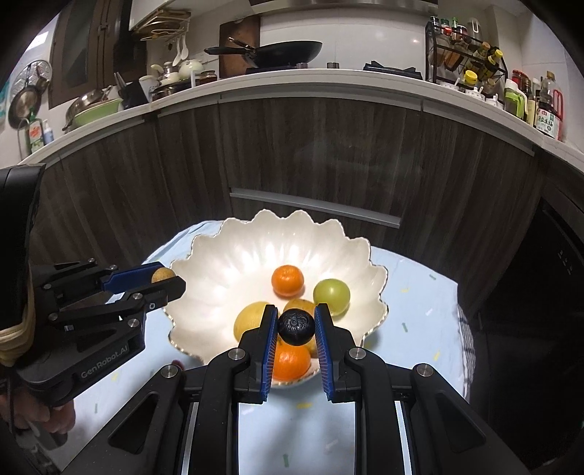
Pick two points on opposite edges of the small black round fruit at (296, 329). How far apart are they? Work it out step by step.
Physical size ≈ 2.0 cm
Edges: (296, 308), (296, 346)
Size in pixels = 346 - 308 = 38 px
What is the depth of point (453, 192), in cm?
47.3
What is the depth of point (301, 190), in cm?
66.6
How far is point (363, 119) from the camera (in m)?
0.469
